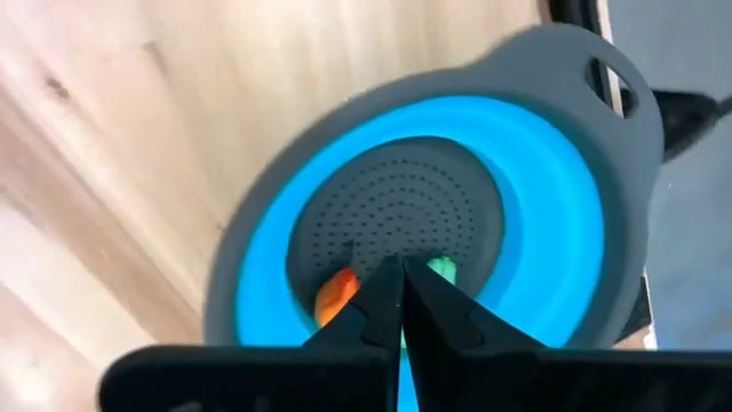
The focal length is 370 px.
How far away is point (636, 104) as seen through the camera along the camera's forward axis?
149 millimetres

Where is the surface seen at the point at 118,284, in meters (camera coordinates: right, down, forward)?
(-0.168, 0.051, 0.248)

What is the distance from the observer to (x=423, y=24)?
0.20m

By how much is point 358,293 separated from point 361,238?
145 mm

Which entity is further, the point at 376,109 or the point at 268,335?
the point at 268,335

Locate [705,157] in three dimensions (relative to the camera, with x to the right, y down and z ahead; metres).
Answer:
(1.103, -0.165, 1.200)

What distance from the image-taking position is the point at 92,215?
23.0 centimetres

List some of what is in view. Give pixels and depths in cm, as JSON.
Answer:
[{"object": "blue bowl", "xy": [549, 218], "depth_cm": 20.4}]

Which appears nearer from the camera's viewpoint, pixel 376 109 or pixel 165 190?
pixel 376 109

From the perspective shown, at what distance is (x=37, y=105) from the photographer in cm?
20.5

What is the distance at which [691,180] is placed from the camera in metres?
1.22

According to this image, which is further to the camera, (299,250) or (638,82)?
(299,250)

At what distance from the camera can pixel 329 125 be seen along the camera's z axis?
0.12 metres

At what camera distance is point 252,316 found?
0.16 meters

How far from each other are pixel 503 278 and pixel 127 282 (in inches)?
9.87

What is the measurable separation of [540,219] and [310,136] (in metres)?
0.15

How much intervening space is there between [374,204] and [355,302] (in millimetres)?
145

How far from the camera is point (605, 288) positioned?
0.615 ft
